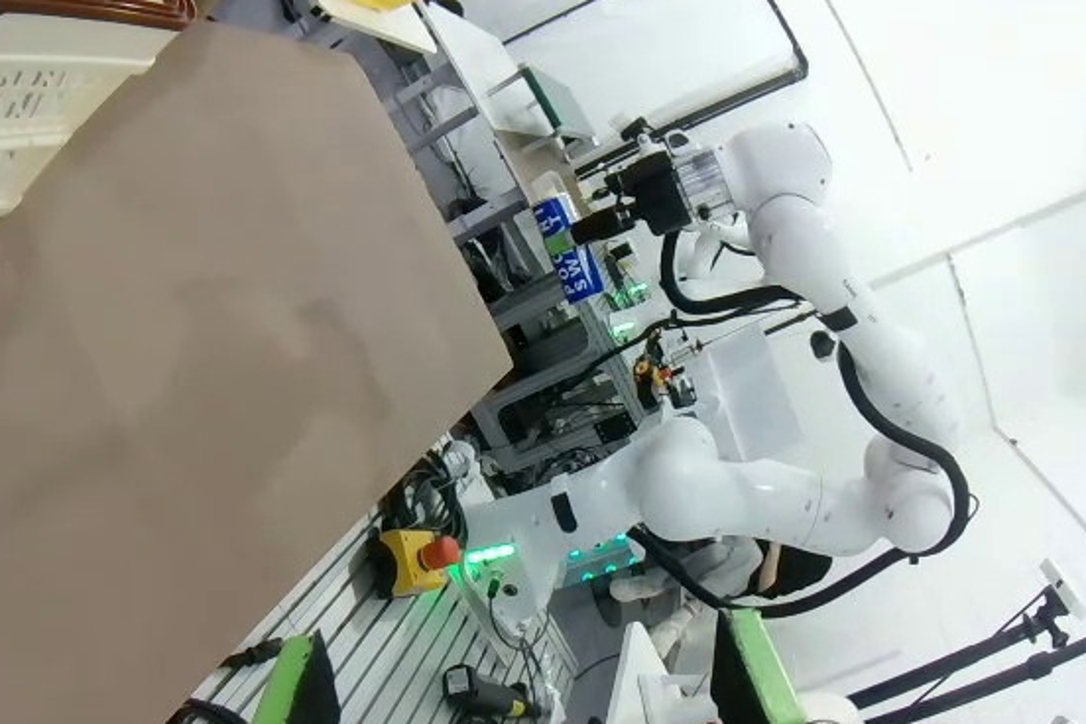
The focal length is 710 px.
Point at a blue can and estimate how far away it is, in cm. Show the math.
Position in the image: (575, 264)
Opposite edges: (548, 198), (587, 295)
Span in pixels = √((587 - 548)² + (295 - 198)²) = 105 px
Actual span ≈ 12.9 cm
Depth = focal length × actual span / span in pixels = 710 × 12.9 / 105 = 87.2 cm
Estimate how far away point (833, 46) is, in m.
3.40
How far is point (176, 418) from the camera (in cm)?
50.3
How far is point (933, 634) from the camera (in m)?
3.09
